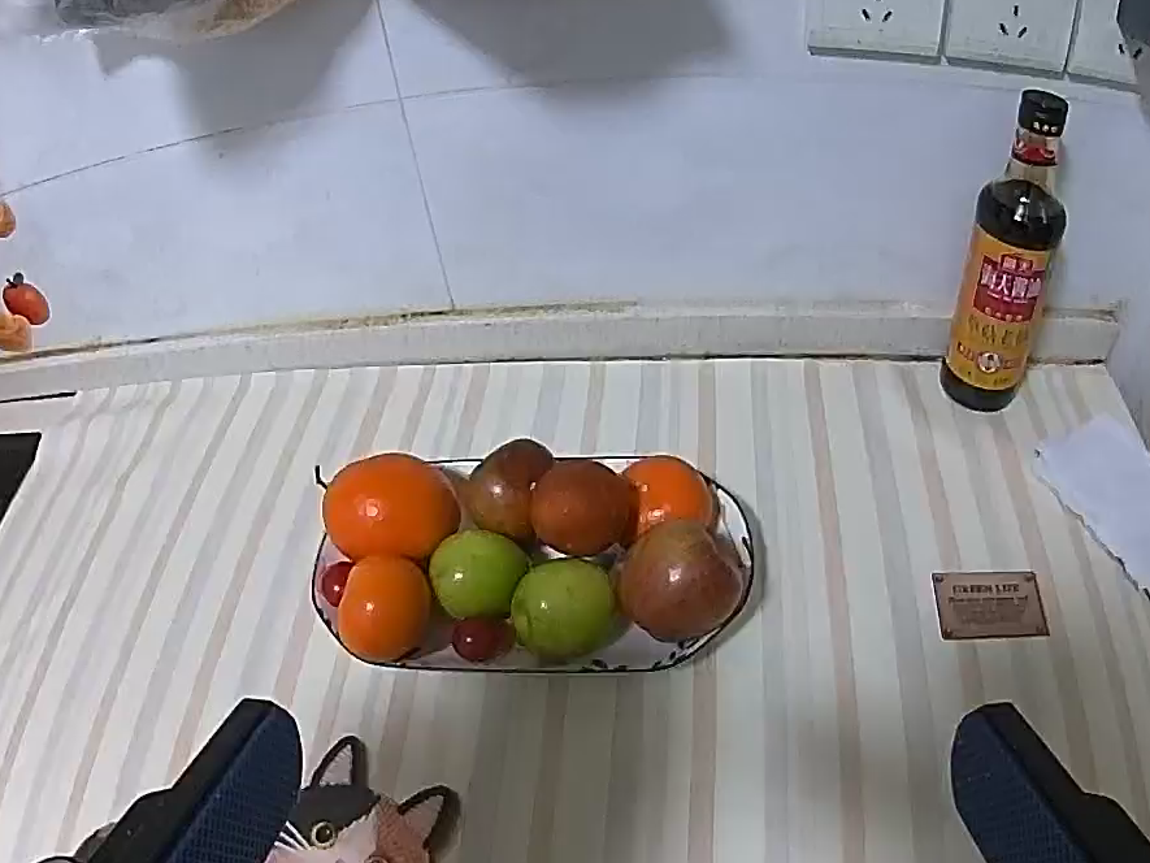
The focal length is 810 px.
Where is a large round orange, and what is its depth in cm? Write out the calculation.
Pixel: (386, 503)
Edge pixels: (322, 505), (459, 508)
Size in the image = √((459 - 322)² + (508 - 505)²) = 137 px
Actual size ≈ 8.4 cm
Distance from the camera = focal length · actual size / size in the image = 810 · 8.4 / 137 = 49.7 cm
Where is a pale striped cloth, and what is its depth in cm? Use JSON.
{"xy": [733, 837], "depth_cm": 39.0}
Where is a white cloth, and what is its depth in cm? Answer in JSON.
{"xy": [1101, 473], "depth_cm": 50.4}
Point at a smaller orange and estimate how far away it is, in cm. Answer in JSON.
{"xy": [668, 485], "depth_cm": 47.1}
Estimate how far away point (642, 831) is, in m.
0.397
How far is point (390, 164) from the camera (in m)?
0.516
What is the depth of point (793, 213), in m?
0.534
